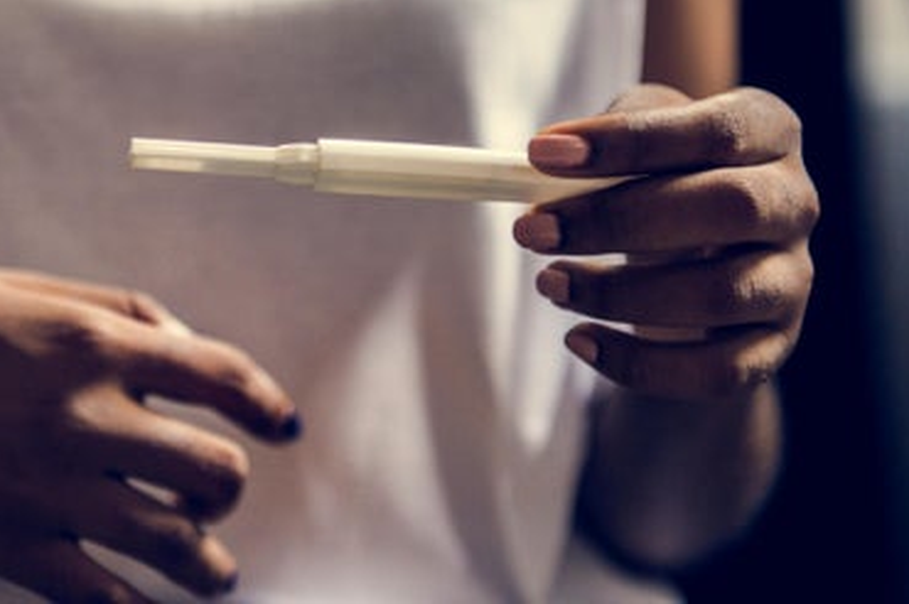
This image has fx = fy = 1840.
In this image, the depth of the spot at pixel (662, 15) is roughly 64.2 cm.
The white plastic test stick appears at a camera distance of 43.2 cm.
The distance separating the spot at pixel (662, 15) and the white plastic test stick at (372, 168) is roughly 24.7 cm.
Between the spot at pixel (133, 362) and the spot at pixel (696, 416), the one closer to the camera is the spot at pixel (133, 362).
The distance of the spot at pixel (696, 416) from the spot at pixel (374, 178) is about 22.5 cm.
